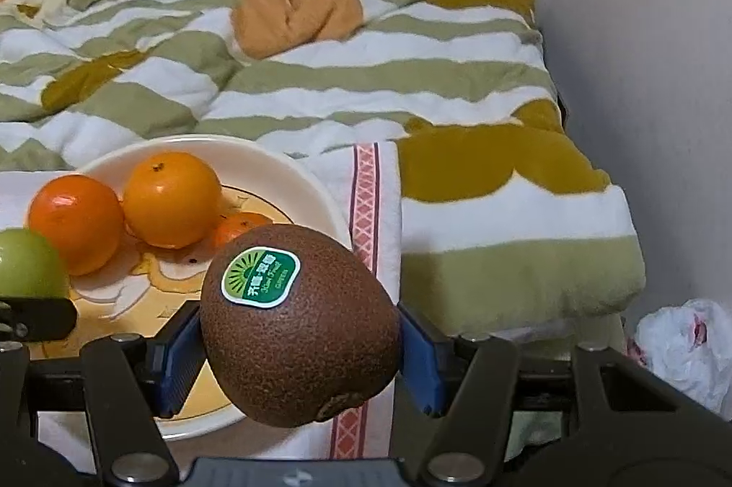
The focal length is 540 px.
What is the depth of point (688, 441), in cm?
5.1
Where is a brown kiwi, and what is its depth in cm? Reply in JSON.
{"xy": [300, 325], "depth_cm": 11.4}
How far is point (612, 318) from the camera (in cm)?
48.5
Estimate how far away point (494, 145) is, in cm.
48.8
